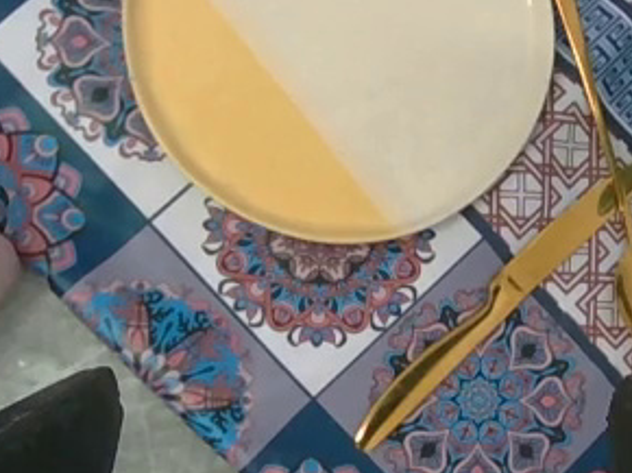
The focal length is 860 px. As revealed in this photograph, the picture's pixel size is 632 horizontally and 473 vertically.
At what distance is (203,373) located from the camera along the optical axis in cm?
40.7

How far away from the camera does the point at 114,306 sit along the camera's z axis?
0.41 meters

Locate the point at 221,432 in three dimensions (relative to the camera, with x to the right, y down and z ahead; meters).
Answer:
(-0.044, 0.092, 0.402)

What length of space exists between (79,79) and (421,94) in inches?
6.44

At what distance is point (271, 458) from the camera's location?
1.323ft

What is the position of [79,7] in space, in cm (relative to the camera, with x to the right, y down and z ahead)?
(-11.2, -10.9, 42.6)

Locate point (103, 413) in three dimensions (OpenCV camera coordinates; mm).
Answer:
(-35, 30, 145)

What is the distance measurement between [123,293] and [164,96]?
0.09 meters

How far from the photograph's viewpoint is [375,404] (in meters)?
0.41

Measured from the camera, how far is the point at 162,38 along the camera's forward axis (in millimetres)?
418

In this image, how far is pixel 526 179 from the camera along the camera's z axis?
42.9cm

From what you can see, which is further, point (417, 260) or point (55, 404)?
point (417, 260)

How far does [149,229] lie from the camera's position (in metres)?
0.42

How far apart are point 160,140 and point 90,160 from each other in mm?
36

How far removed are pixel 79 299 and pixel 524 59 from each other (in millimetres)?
243

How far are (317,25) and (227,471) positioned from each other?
22.0 centimetres

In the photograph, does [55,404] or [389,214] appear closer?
[55,404]

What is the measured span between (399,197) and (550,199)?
79 mm

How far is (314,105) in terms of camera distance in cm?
42.0

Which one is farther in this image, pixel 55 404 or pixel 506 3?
pixel 506 3

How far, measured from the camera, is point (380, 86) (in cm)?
42.1
